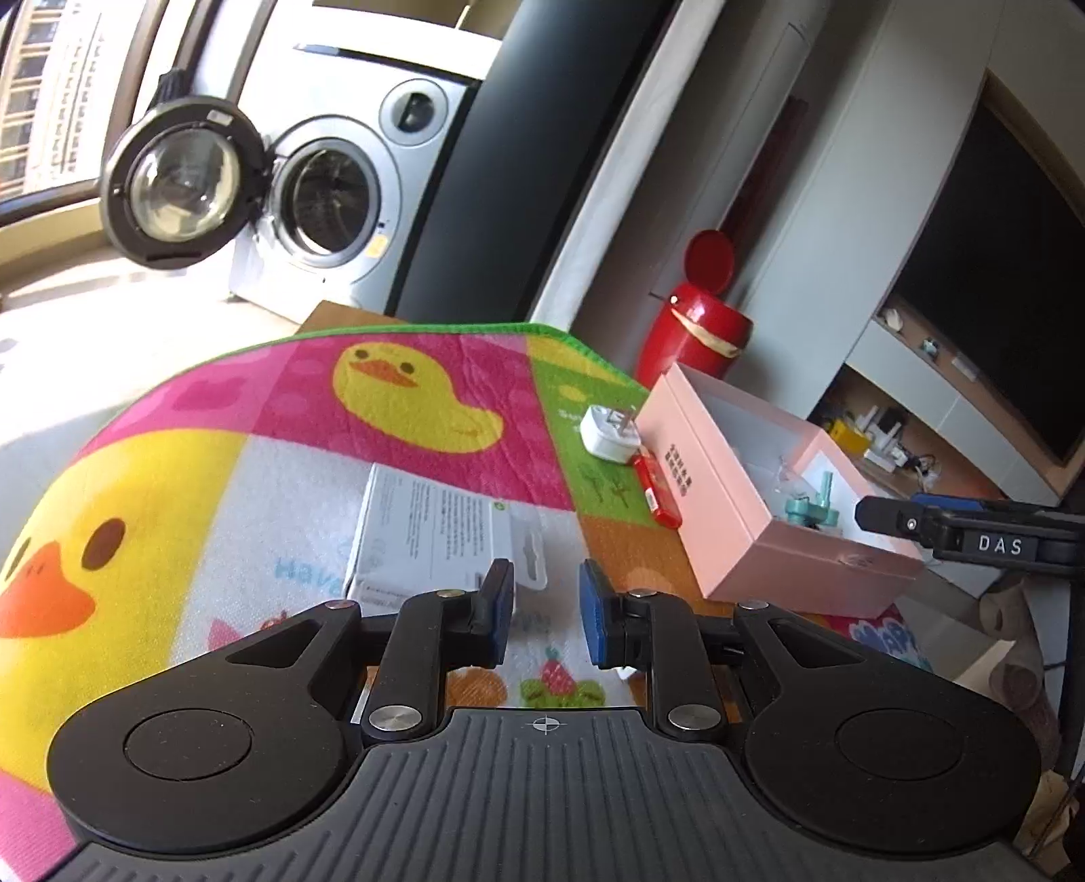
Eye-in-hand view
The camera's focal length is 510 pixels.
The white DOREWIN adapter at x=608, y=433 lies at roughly 370 mm from the camera.
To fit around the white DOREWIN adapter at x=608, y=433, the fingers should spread 46 mm.
